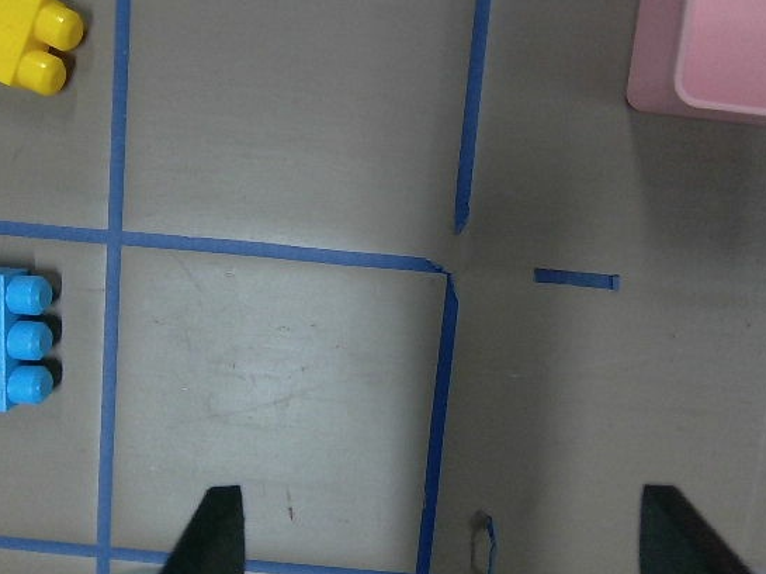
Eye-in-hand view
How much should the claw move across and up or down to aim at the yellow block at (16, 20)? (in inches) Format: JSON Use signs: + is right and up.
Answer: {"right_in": -10.0, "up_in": 7.1}
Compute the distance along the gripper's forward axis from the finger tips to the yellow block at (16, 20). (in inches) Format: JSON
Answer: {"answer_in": 10.6}
